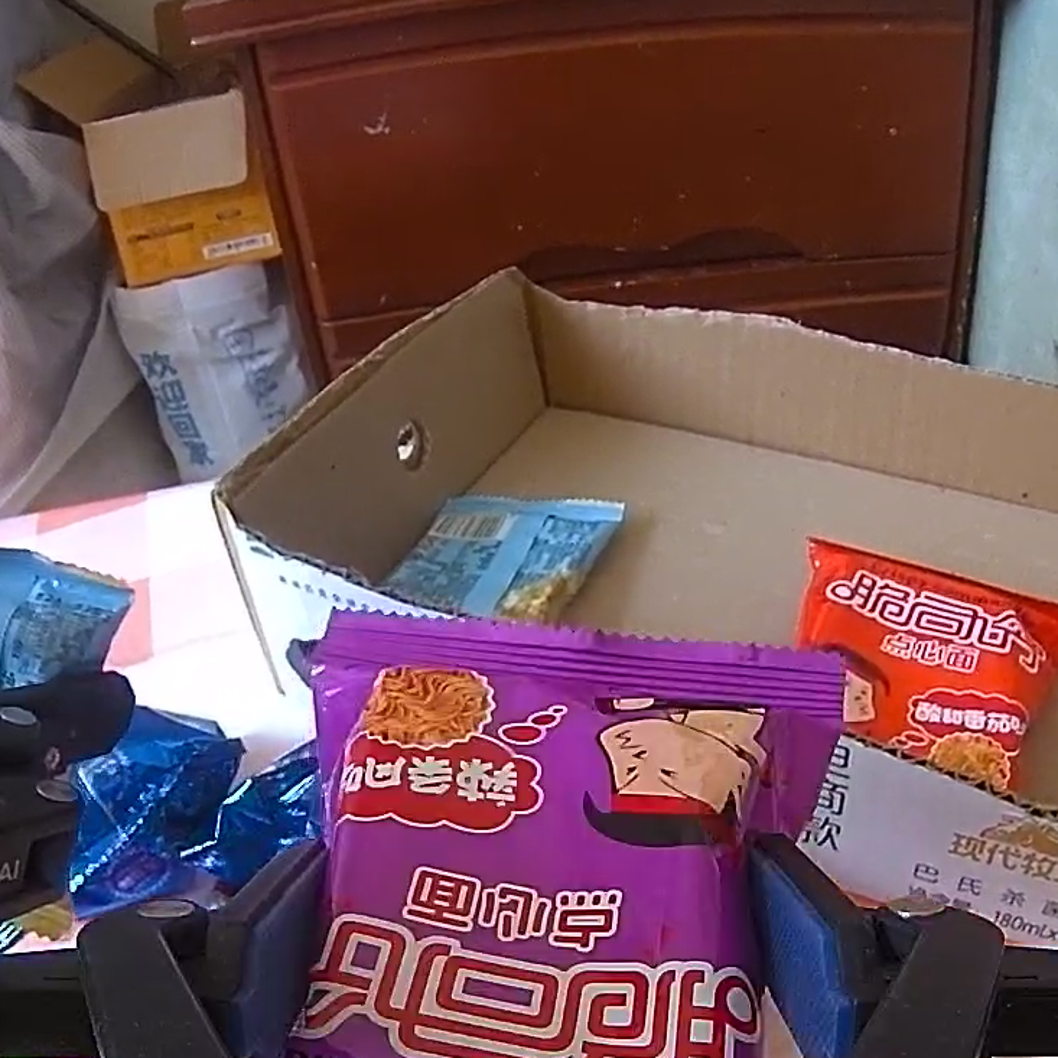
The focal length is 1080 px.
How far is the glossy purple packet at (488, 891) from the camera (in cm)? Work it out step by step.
Physical size ≈ 5.1 cm
Edge pixels: (325, 871), (754, 925)
Size in the image = sqrt((754 - 325)^2 + (925 - 871)^2) = 432 px
Distance = focal length * physical size / size in the image = 1080 * 5.1 / 432 = 12.8 cm
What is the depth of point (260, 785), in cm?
26.7
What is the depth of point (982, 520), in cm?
38.6
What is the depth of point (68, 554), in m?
0.438
